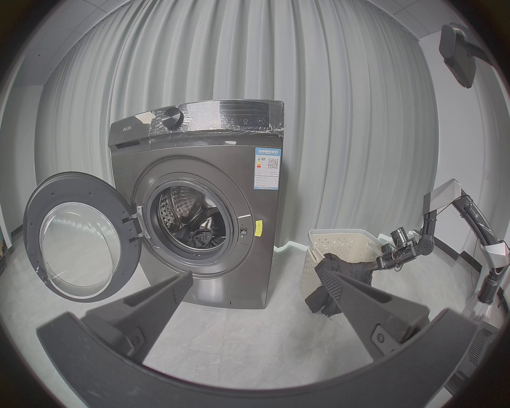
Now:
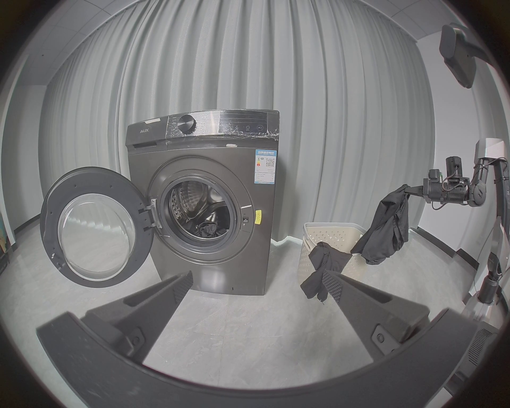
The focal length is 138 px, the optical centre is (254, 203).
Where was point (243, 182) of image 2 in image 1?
[240, 187]
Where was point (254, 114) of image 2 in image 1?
[253, 105]
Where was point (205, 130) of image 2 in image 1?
[195, 124]
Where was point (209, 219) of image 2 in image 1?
[205, 225]
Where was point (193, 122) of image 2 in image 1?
[179, 115]
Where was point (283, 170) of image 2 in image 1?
[285, 172]
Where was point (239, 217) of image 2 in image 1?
[236, 228]
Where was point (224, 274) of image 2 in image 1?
[221, 288]
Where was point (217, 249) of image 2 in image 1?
[212, 262]
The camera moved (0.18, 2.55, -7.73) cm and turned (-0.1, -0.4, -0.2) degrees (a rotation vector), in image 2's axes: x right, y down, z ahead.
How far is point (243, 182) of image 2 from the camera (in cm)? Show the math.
Same point in image 1: (240, 187)
Lens distortion: small
Corrected for the turn = (240, 187) rotated by (0.1, 0.4, 0.2) degrees = (241, 187)
Disparity in y = 187 − 182 = 5 px, too small to triangulate
Depth by eye ≈ 45.9 cm
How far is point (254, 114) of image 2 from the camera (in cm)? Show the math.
Same point in image 1: (253, 105)
Lens distortion: too large to triangulate
Depth by eye ≈ 38.9 cm
